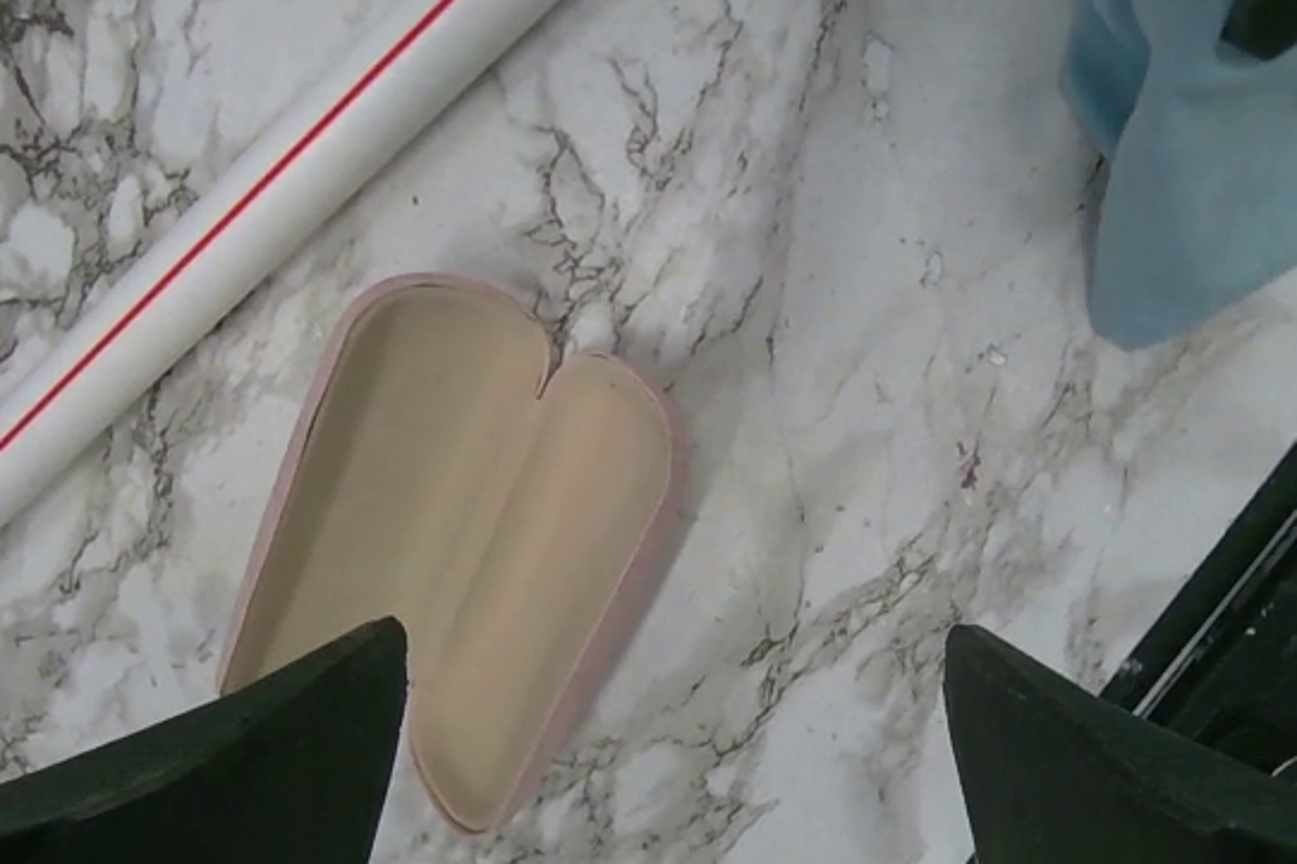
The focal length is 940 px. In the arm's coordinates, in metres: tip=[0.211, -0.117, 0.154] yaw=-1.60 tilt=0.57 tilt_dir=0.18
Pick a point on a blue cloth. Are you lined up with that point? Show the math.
Blue cloth: pixel (1221, 140)
Where the gripper would land: (756, 446)
Offset right in the picture ≈ 0.108 m
Offset up in the picture ≈ 0.083 m
Picture right, in the arm's axes = (cos(yaw), sin(yaw)) = (cos(-1.60), sin(-1.60)) = (-0.029, -1.000)
Picture up, in the arm's axes = (-sin(yaw), cos(yaw)) = (1.000, -0.029)
Move = offset right * picture right + offset up * picture up = 0.108 * (-0.029, -1.000) + 0.083 * (1.000, -0.029) = (0.080, -0.110) m
Target = tip + move = (0.211, -0.117) + (0.080, -0.110) = (0.291, -0.227) m
Length of the move = sqrt(0.080^2 + (-0.110)^2) = 0.136 m
Lined up (within 0.02 m)? 0.136 >= 0.02, so no
